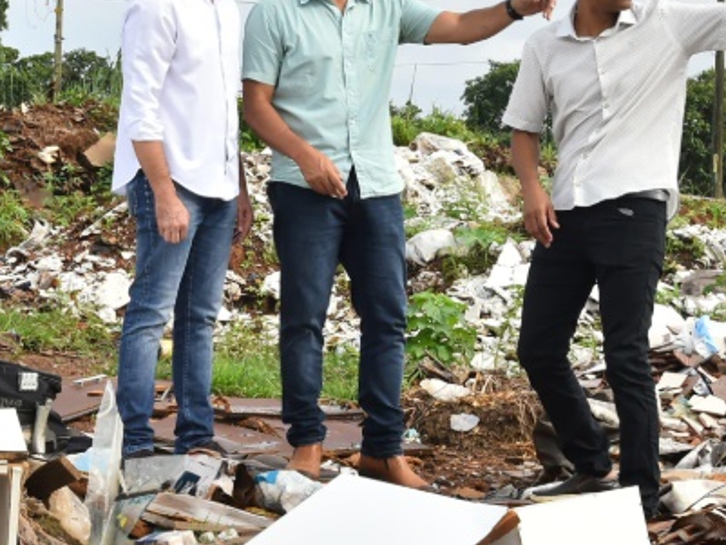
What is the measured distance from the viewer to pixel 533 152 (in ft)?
17.7

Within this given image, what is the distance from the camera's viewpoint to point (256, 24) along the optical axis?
5457mm

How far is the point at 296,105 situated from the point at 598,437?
1.47 m

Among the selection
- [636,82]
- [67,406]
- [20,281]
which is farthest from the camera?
[20,281]

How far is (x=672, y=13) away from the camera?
17.0 ft

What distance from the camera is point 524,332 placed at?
17.8 feet

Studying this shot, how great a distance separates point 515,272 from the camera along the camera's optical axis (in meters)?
10.5

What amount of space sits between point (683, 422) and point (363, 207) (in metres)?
2.32

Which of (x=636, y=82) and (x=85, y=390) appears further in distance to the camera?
(x=85, y=390)

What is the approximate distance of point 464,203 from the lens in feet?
43.2

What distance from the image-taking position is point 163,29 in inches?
210

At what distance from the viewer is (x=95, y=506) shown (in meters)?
4.95

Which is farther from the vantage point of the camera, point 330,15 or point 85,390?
point 85,390

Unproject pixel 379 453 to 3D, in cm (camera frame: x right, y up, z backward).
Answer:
(5, -61, -566)

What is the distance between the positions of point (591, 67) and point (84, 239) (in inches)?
324

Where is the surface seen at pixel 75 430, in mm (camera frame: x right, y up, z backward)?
(-1151, -632, -6532)

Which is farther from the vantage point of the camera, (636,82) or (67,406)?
(67,406)

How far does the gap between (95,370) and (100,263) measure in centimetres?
301

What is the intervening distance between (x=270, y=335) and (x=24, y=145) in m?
4.60

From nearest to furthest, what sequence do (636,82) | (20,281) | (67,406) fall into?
(636,82) < (67,406) < (20,281)

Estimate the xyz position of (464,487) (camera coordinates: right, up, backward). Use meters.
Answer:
(0.37, -0.81, -6.29)

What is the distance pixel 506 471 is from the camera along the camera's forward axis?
6.62 m

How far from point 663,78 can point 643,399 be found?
3.24 ft
